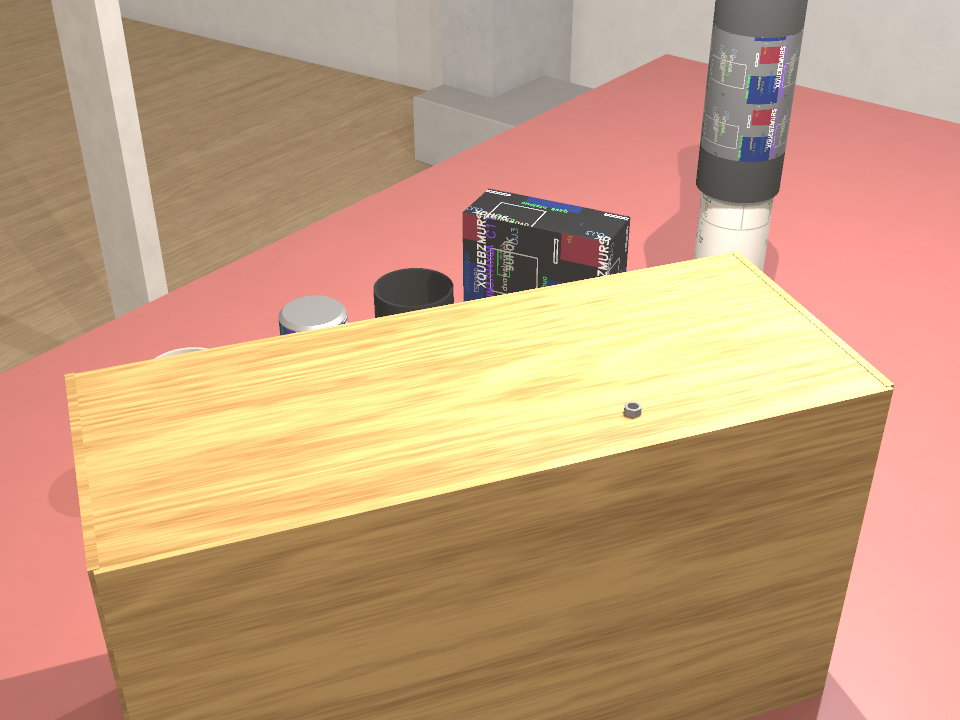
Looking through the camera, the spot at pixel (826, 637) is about 84.9 centimetres away.
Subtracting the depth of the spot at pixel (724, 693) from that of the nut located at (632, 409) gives -13.5 centimetres.
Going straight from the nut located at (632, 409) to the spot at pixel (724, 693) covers 26.4 centimetres.
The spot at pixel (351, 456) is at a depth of 67.6 centimetres.
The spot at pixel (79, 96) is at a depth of 216.1 centimetres.
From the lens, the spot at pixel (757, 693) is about 85.6 centimetres away.
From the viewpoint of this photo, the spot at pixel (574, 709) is 79.0 centimetres away.
